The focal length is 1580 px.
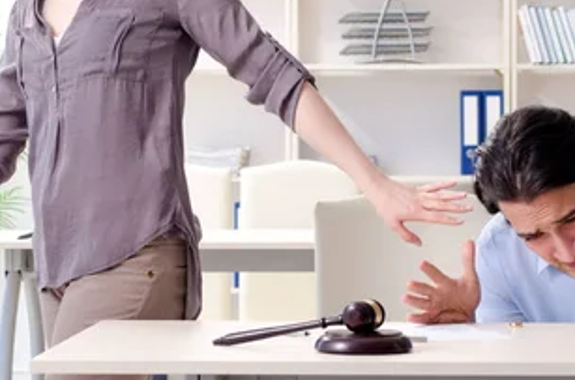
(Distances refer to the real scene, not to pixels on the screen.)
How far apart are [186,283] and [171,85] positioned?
28 cm

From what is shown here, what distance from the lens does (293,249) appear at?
13.3 ft

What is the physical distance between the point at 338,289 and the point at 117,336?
68cm

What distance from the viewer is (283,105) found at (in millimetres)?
2203

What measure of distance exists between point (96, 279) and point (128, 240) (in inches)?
3.0

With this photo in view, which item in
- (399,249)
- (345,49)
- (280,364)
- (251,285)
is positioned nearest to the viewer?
(280,364)

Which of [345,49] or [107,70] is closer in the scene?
[107,70]

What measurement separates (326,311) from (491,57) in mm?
3442

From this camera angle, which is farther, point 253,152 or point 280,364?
point 253,152

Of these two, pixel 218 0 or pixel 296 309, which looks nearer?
pixel 218 0

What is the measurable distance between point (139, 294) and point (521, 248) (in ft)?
1.94

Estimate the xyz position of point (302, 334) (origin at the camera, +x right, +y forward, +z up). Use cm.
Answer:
(2, 221, -20)

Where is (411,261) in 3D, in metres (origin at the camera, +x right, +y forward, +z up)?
(0.22, 2.76, -0.12)

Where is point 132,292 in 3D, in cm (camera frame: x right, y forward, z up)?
(-22, 222, -14)

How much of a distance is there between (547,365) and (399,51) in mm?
4013

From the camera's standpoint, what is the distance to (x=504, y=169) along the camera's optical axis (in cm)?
224

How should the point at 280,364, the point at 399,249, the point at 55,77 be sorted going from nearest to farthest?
1. the point at 280,364
2. the point at 55,77
3. the point at 399,249

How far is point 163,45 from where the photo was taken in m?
2.26

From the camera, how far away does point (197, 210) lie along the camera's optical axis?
4757 mm

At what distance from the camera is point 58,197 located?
7.33 ft

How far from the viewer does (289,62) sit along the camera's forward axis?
2.22m

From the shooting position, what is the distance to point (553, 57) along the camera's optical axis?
18.4 feet

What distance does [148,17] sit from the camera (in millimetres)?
2241
